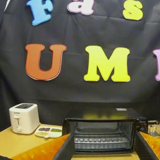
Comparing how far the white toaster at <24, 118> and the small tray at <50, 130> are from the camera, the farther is the small tray.
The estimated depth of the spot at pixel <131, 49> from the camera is 987 mm.
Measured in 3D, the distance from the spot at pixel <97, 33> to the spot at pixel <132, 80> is 473 mm.
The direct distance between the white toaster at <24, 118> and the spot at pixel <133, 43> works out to 934 mm.
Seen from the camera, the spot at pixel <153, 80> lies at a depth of 959 mm.
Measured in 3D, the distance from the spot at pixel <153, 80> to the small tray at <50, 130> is 825 mm.
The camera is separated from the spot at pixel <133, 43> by 992 mm.
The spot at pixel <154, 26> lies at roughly 987 mm from the camera.
